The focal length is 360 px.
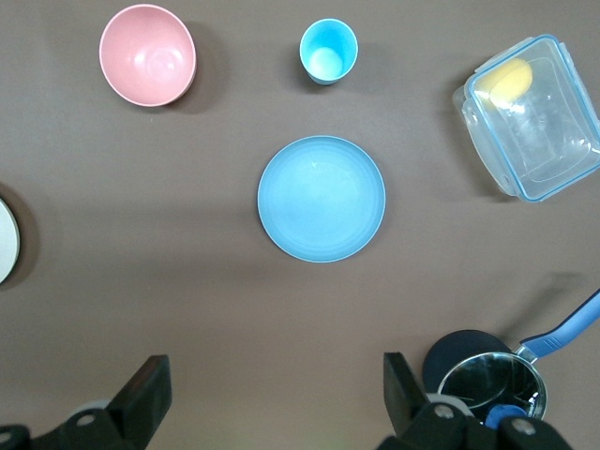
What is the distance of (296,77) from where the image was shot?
561 mm

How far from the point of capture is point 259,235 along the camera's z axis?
60.1cm

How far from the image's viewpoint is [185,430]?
0.657 m

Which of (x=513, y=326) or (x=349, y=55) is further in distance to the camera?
(x=513, y=326)

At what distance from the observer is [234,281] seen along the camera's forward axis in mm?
613

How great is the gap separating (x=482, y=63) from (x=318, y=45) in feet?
0.835

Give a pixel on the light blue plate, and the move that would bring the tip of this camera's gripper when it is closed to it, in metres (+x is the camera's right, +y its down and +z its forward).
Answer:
(322,198), offset (0.042, -0.105, 0.424)

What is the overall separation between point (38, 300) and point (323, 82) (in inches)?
23.57

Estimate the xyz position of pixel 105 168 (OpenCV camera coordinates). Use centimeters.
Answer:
(-32.0, -9.5, 58.6)

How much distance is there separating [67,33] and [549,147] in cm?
74.7

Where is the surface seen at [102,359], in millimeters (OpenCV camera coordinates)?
(-353, 236, 636)

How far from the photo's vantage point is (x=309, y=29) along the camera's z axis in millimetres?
510

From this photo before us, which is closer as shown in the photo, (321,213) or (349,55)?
(349,55)

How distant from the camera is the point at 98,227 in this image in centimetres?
60.0

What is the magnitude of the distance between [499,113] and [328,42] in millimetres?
269

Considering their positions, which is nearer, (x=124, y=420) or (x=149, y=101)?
(x=124, y=420)

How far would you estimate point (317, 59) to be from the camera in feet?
1.809

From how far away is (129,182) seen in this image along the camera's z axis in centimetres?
58.9
